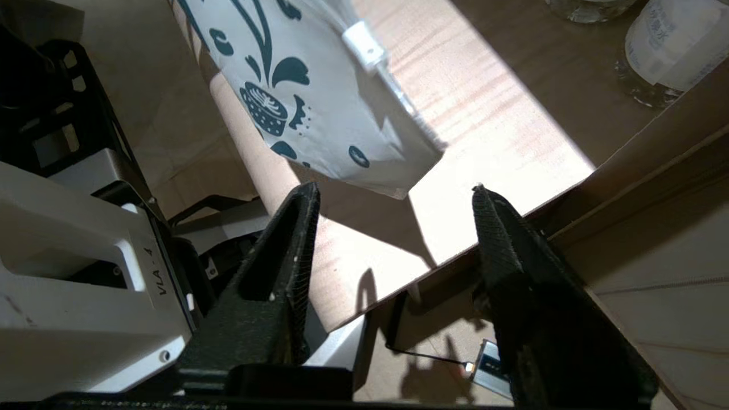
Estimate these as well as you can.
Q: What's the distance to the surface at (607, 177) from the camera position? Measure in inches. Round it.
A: 8 in
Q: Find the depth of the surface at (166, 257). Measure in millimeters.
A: 452 mm
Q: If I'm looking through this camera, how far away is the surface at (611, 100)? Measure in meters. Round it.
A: 0.25 m
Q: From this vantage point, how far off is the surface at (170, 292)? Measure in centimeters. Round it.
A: 42 cm
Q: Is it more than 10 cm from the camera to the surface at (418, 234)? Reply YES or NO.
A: YES
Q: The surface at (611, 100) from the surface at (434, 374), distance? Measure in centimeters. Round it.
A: 84 cm
